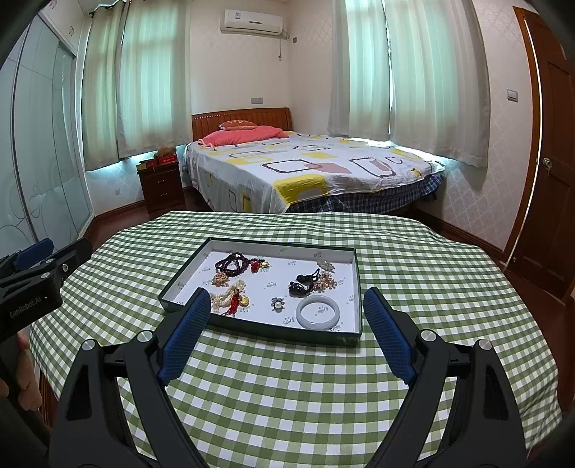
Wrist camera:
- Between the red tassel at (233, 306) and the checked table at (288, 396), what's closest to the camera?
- The checked table
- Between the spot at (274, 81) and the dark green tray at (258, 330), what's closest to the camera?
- The dark green tray at (258, 330)
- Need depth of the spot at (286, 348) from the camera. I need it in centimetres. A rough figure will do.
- 29 centimetres
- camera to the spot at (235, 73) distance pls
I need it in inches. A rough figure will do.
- 89 inches
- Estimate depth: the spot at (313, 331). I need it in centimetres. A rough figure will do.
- 27 centimetres
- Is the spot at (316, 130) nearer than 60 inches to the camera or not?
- No
